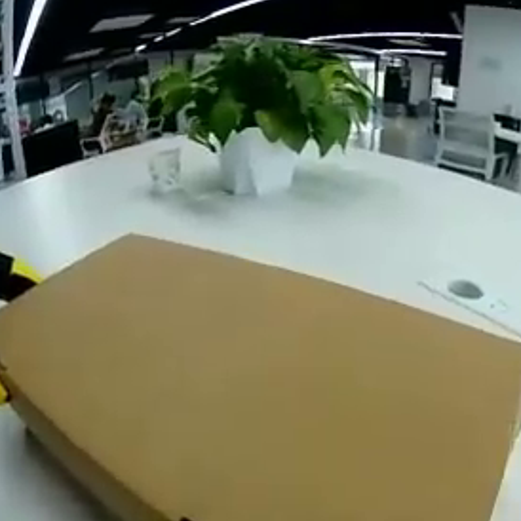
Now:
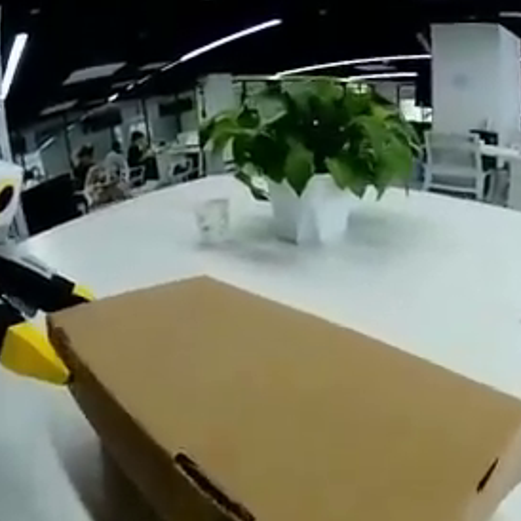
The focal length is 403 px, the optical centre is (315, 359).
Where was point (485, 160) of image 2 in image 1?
[499, 143]
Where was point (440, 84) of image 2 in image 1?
[468, 65]
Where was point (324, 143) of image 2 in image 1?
[260, 97]
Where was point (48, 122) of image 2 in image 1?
[72, 68]
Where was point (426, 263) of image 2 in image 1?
[351, 220]
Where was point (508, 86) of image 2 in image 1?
out of view
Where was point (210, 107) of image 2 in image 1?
hidden
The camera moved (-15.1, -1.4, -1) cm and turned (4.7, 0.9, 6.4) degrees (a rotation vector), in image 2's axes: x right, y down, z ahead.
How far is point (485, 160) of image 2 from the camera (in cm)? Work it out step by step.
Match in image 1: (499, 143)
Lens distortion: too large to triangulate
Depth by eye ≈ 288.2 cm
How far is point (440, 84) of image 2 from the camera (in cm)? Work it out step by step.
Match in image 1: (468, 65)
Lens distortion: too large to triangulate
Depth by eye ≈ 434.6 cm
